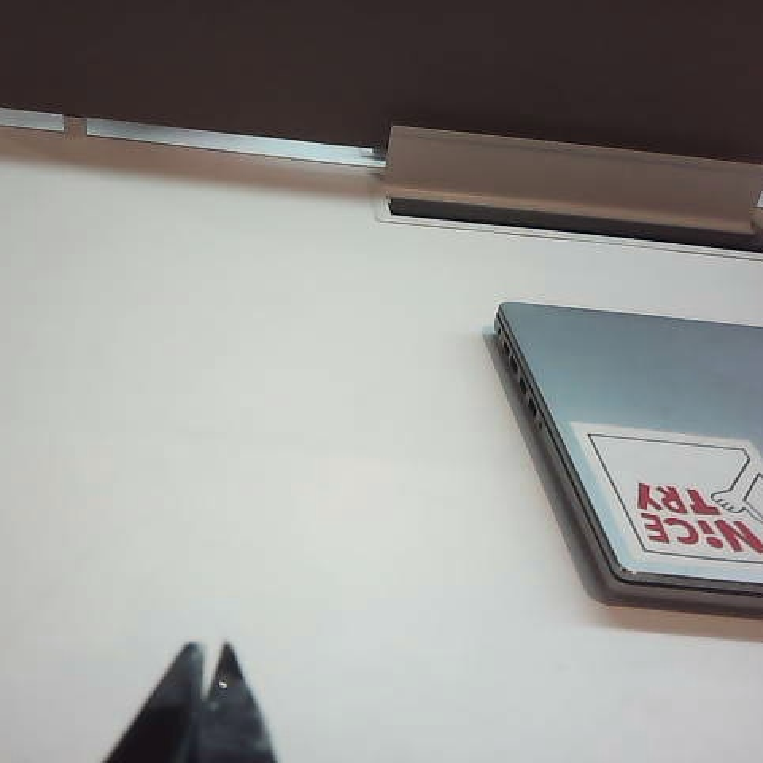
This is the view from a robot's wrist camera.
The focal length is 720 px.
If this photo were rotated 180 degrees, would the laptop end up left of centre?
Yes.
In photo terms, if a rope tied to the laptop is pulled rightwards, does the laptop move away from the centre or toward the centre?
Away from the centre.
